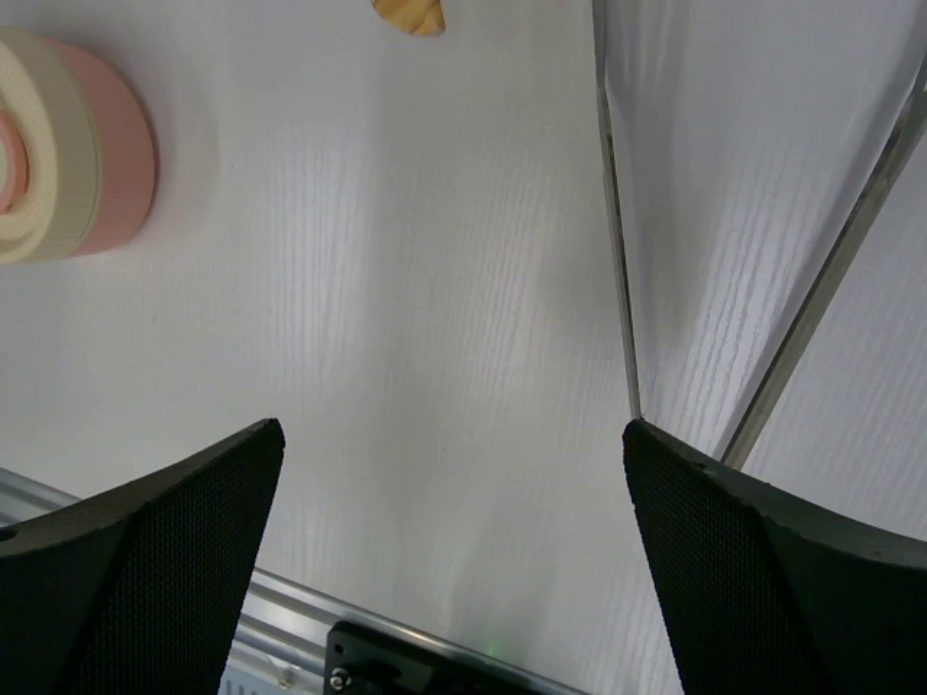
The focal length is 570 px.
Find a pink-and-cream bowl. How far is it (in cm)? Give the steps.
Pixel: (76, 133)
Opposite edges: (78, 49), (78, 254)
Span in pixels = 254 - 49 = 205 px
Physical span: about 10.2 cm
Depth = focal length * physical span / span in pixels = 570 * 10.2 / 205 = 28.4 cm
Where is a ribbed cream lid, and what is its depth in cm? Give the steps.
Pixel: (47, 223)
Opposite edges: (50, 48), (50, 258)
Span in pixels = 258 - 48 = 210 px
Physical span: about 9.9 cm
Depth = focal length * physical span / span in pixels = 570 * 9.9 / 210 = 26.9 cm
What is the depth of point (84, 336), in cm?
37.3
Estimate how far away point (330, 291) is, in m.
0.304
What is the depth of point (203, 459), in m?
0.113
